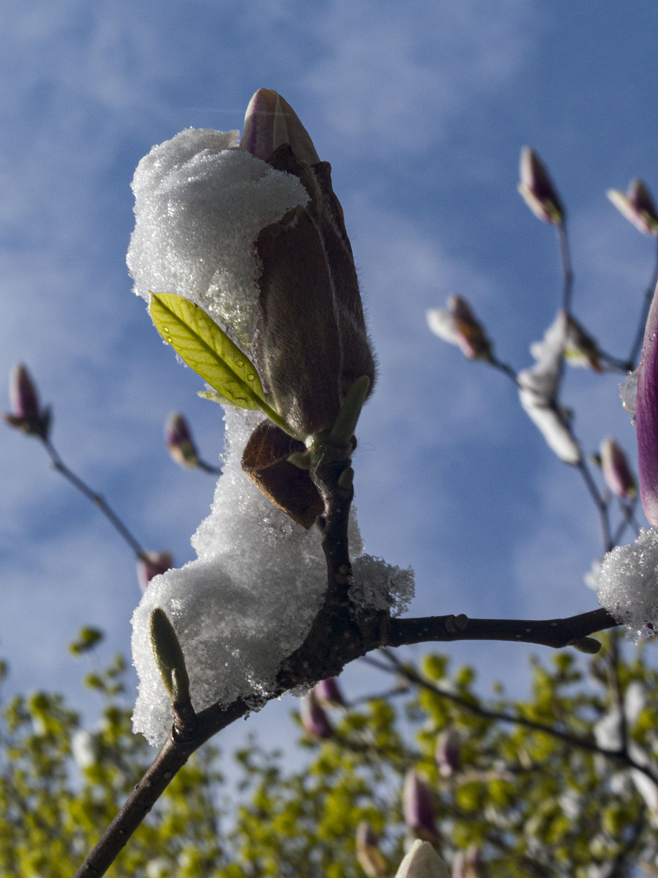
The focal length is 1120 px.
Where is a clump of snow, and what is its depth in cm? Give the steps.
Position in the image: (246, 596)
Edge pixels: (138, 730), (354, 517)
Size in the image = √((354 - 138)² + (730 - 517)²) = 303 px
Actual size ≈ 4.8 cm
Distance from the camera = focal length · actual size / size in the image = 1120 · 4.8 / 303 = 17.7 cm
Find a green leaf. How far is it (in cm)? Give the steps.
Position in the image: (207, 350)
Edge pixels: (152, 293), (261, 406)
Size in the image = √((261 - 152)² + (406 - 293)²) = 157 px
Actual size ≈ 2.4 cm
Distance from the camera = focal length · actual size / size in the image = 1120 · 2.4 / 157 = 17.1 cm
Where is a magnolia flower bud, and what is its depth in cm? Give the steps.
Position in the image: (300, 317)
Edge pixels: (275, 92), (307, 524)
Size in the image = √((307 - 275)² + (524 - 92)²) = 433 px
Actual size ≈ 6.6 cm
Distance from the camera = focal length · actual size / size in the image = 1120 · 6.6 / 433 = 17.1 cm
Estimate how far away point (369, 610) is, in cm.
16.9
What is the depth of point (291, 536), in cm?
18.7
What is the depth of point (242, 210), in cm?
17.0
